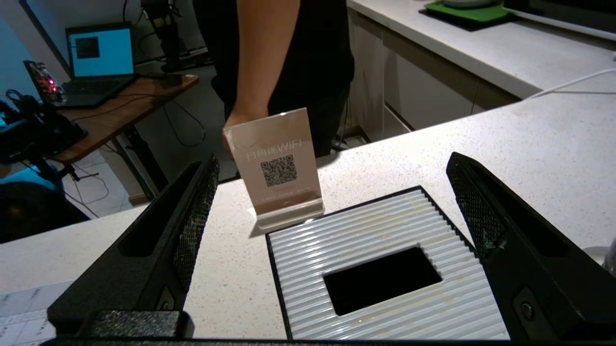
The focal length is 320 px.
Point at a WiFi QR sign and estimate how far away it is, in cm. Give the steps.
Location: (279, 168)
Edge pixels: (264, 175), (295, 167)
Size in the image = √((295 − 264)² + (175 − 167)²) = 32 px
True size ≈ 4.3 cm
Distance = focal length × true size / size in the image = 320 × 4.3 / 32 = 43.0 cm
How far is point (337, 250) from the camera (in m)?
0.220
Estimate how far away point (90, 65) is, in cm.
129.0
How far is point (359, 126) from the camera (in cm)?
195.3
